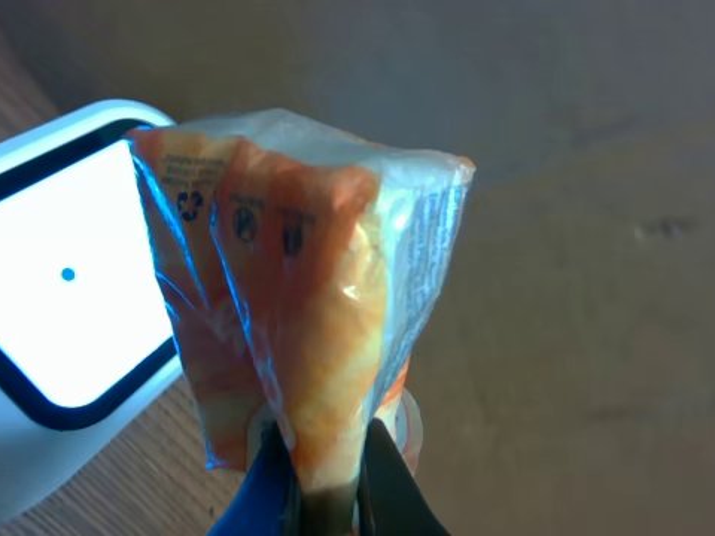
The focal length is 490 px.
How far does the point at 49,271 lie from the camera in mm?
136

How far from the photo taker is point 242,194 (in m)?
0.07

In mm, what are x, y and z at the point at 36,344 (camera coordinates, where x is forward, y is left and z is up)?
(132, 90, -21)

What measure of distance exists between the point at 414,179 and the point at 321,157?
0.60 inches

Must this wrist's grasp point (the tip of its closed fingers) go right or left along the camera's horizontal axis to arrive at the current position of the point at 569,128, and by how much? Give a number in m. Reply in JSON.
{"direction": "right", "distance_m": 0.084}

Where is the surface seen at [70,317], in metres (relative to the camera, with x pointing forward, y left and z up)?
(0.139, 0.084, -0.015)

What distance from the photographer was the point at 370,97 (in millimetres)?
203

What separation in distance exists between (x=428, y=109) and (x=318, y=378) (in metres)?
0.15

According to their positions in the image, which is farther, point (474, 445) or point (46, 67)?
point (474, 445)

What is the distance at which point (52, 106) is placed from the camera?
0.738ft

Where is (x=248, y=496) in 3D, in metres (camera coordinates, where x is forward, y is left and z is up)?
(0.065, 0.015, -0.031)

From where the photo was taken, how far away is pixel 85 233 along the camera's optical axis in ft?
0.47

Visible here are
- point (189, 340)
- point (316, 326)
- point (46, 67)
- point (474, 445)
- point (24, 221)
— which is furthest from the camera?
point (474, 445)

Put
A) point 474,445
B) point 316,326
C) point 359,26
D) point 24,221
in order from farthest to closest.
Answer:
point 474,445, point 359,26, point 24,221, point 316,326

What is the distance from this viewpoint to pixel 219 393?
0.313 ft

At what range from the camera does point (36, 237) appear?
0.14 metres

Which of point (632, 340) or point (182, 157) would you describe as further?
point (632, 340)

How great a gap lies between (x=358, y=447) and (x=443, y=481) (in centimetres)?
28.4

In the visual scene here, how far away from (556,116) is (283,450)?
0.16m

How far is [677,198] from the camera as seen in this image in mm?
187

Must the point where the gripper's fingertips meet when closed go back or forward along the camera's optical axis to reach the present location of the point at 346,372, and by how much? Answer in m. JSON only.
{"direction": "back", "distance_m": 0.023}

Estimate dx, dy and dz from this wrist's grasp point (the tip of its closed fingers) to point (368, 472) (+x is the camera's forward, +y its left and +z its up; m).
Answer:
(-0.022, -0.004, 0.004)

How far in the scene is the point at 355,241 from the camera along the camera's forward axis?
0.07m

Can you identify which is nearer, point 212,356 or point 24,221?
point 212,356

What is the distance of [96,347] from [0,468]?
0.04 m

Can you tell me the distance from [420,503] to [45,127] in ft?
0.49

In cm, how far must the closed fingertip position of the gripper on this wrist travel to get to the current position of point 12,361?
9.8
